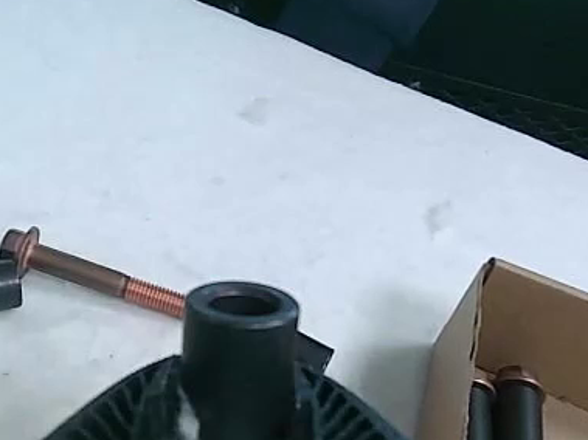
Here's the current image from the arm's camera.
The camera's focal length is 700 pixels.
(1) the spot at (242, 112) vs the spot at (197, 391), which is further away
Solution: The spot at (242, 112) is the more distant one.
(2) Who's farther from the camera here, the spot at (137, 285) or the spot at (321, 268)?
Solution: The spot at (321, 268) is the more distant one.
(3) Which of these is closer to the viewer: the spot at (266, 385) or the spot at (207, 226)?
Solution: That would be the spot at (266, 385).
(4) Between the spot at (242, 112) and the spot at (137, 285), how far is it?
Solution: Close to 14.7 cm.
(5) Please report the distance between the lens and the spot at (460, 278).
Solution: I'd say 32.1 cm.
(6) Please give distance of the spot at (197, 391) from the spot at (460, 278).
Solution: About 22.3 cm apart.
